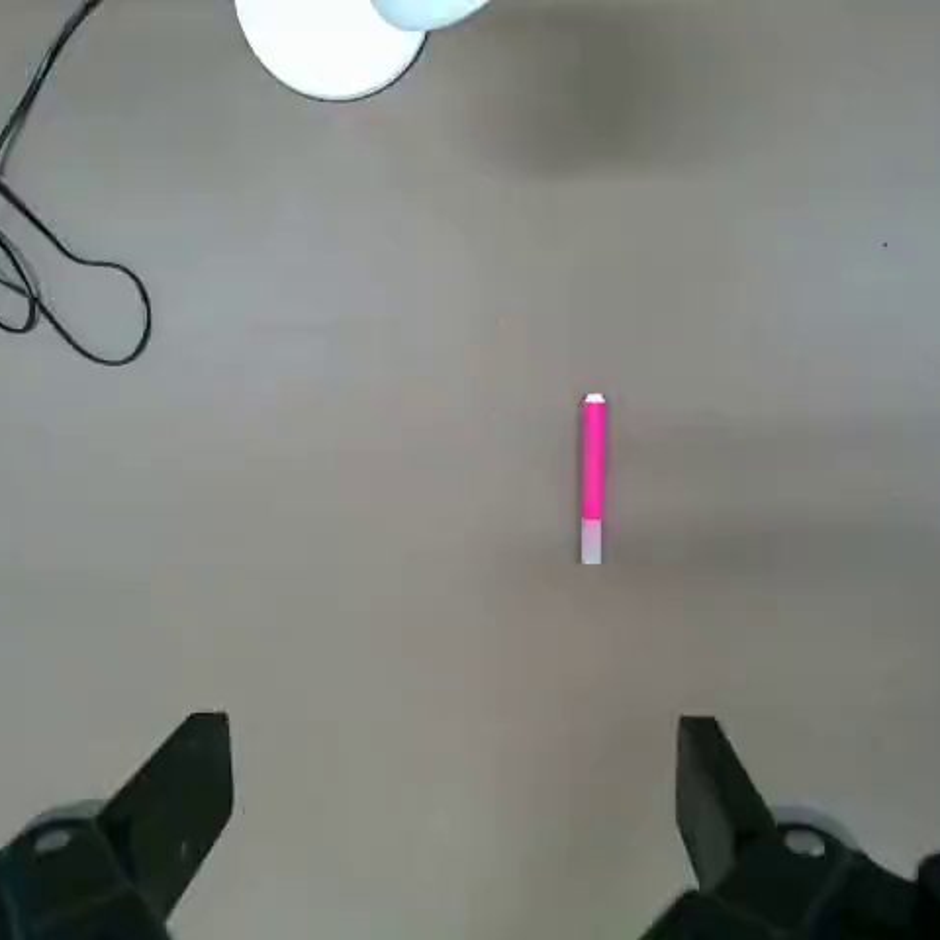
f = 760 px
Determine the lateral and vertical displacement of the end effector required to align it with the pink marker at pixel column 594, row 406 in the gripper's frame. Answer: Right 2.9 inches / up 2.1 inches
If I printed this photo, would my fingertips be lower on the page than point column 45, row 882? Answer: No
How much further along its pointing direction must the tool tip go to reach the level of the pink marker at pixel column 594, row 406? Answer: 17.1 inches
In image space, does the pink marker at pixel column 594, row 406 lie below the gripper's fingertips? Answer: No
